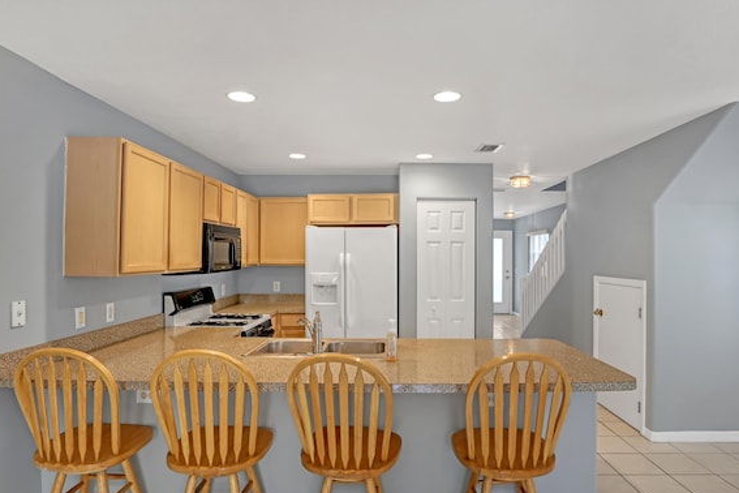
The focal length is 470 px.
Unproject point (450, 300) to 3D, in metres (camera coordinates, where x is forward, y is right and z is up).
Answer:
(4.65, 0.80, -0.53)

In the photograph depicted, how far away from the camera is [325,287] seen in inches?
180

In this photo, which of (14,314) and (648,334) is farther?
(648,334)

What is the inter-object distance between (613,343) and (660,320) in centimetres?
67

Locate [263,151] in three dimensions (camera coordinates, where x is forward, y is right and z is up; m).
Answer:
(4.11, -0.91, 0.82)

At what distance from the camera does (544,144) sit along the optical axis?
3759 millimetres

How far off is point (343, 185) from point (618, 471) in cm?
359

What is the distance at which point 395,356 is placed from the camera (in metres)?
2.42

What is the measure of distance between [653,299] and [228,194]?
358 centimetres

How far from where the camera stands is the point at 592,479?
230 cm

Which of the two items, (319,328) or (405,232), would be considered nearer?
(319,328)

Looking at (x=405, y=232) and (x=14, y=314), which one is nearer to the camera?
(x=14, y=314)

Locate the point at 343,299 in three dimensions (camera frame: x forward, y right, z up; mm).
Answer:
(4509, -246, -503)

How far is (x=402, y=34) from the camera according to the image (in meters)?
1.92

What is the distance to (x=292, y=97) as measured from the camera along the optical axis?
2693mm

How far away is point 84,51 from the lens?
6.99ft

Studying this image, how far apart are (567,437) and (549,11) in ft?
6.29

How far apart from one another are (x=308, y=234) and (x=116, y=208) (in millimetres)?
2268

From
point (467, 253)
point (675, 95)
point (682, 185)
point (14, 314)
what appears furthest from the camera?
point (467, 253)

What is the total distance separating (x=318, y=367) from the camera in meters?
2.25

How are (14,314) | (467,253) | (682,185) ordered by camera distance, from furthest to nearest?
(467,253) > (682,185) > (14,314)

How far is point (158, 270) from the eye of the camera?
284cm

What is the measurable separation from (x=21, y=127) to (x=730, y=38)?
10.3 feet
